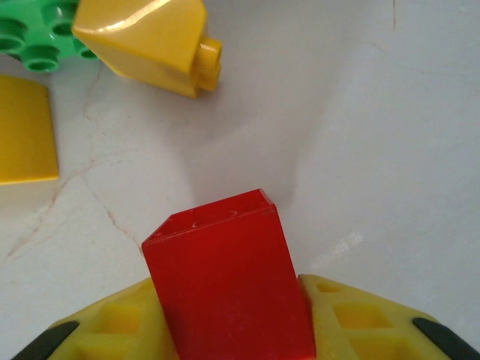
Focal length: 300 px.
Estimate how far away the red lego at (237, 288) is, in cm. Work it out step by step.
Physical size ~ 3.2 cm
Edges: (164, 312), (293, 270)
Apparent size = sqrt((293 - 164)**2 + (312 - 270)**2) = 136 px
Depth = focal length * physical size / apparent size = 300 * 3.2 / 136 = 7.1 cm
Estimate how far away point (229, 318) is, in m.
0.069
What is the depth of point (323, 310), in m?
0.067
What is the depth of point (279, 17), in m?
0.103
